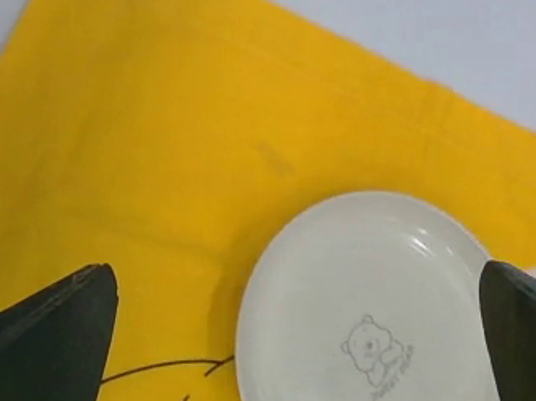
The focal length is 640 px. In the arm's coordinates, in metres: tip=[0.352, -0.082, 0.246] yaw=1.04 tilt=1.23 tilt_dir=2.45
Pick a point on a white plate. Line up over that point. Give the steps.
White plate: at (376, 359)
Spot straight below the gripper: (137, 355)
Gap right in the picture ≈ 0.145 m
Gap up in the picture ≈ 0.002 m
Picture right, in the arm's axes = (cos(yaw), sin(yaw)) = (cos(1.04), sin(1.04)) = (0.506, 0.862)
Picture up, in the arm's axes = (-sin(yaw), cos(yaw)) = (-0.862, 0.506)
Move = gap right · picture right + gap up · picture up = 0.145 · (0.506, 0.862) + 0.002 · (-0.862, 0.506) = (0.072, 0.126) m
New position = tip + move = (0.352, -0.082) + (0.072, 0.126) = (0.424, 0.044) m
Length of the move = √(0.072² + 0.126²) = 0.145 m
Already lined up (within 0.02 m)? 0.145 ≥ 0.02, so no
